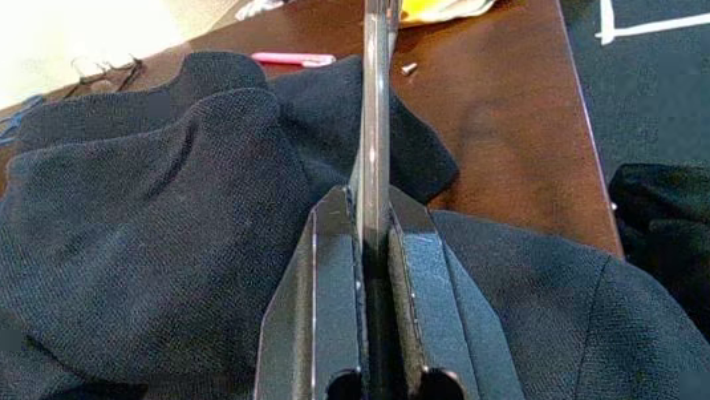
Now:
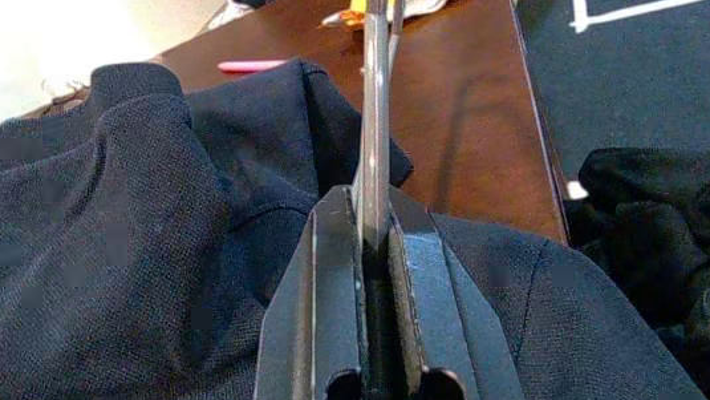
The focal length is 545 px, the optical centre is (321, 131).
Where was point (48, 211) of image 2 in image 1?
[122, 192]
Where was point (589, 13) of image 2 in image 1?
[616, 26]
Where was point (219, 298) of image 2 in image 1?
hidden
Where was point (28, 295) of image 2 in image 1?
[106, 273]
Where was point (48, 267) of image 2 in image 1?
[126, 247]
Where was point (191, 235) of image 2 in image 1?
[275, 226]
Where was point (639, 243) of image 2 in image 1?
[670, 261]
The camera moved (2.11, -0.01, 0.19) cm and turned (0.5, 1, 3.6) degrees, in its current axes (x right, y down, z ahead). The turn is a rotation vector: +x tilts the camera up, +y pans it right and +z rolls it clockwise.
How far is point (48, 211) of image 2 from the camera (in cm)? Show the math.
Match in image 1: (122, 192)
Lens distortion: small
Without the rotation = (122, 192) rotated by (-0.5, -1, -3.6) degrees = (115, 210)
Shift in x = 115 - 48 = 67 px
Pixels from centre = 115 - 321 = -206 px
Depth = (focal length · move right - pixels from centre · move ahead) / shift = (545 · 2.11 - (-206) · 0.19) / 67 = (1149.95 - (-39.14)) / 67 = 1189.09 / 67 = 17.7 cm
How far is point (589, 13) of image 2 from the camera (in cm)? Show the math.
Match in image 1: (616, 26)
Lens distortion: small
Without the rotation = (616, 26) rotated by (-0.5, -1, -3.6) degrees = (596, 14)
Shift in x = 596 - 589 = 7 px, too small to triangulate
Estimated depth ≈ 132.6 cm
